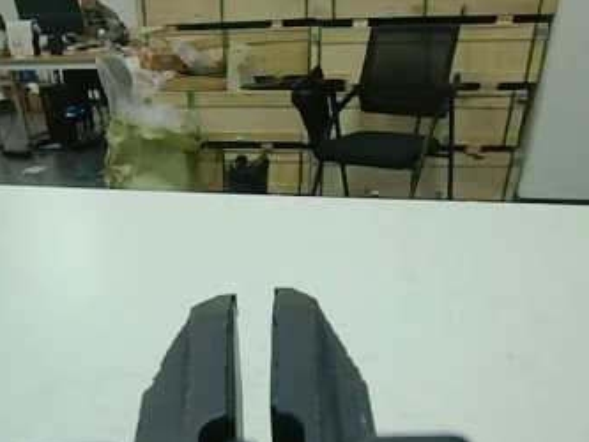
I'm wondering how far the surface at x=379, y=45 is from the surface at x=494, y=289. In cm, please. Tell me briefly. -> approx 225.1 centimetres
Which is nearer to us in this shot, the surface at x=494, y=289 or the surface at x=57, y=251? Tell me briefly. -> Going with the surface at x=494, y=289.
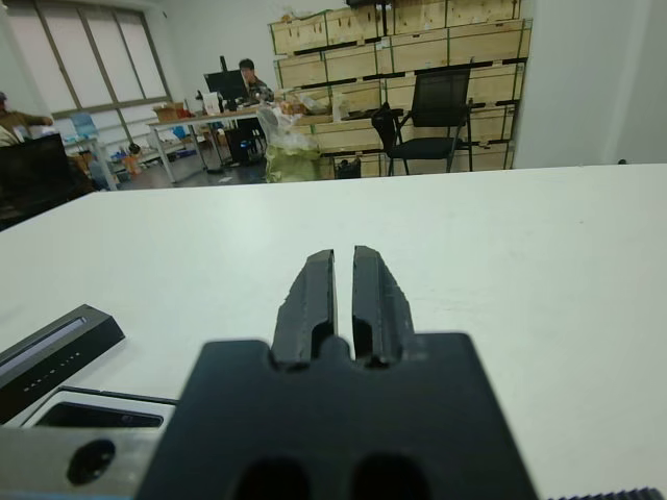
I'm wondering how far the surface at x=23, y=124 is from the surface at x=538, y=359. In cm, please. Tell me briefly. -> approx 457.0 centimetres
Which is nearer to us in this shot, the surface at x=23, y=124 or the surface at x=538, y=359? Tell me briefly. -> Going with the surface at x=538, y=359.
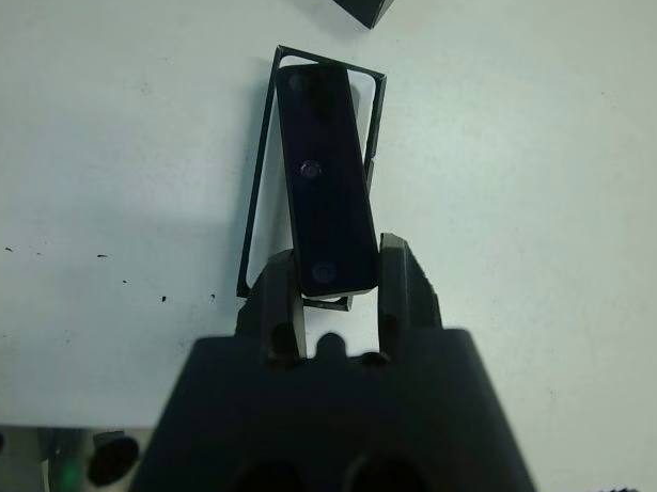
I'm wondering how far the surface at x=94, y=418 is from the surface at x=607, y=20. In cm, please. Tell me briefly. -> approx 35.4 centimetres
Which is nearer to us in this shot, the surface at x=575, y=224 or the surface at x=182, y=145? Tell me briefly. -> Going with the surface at x=182, y=145.
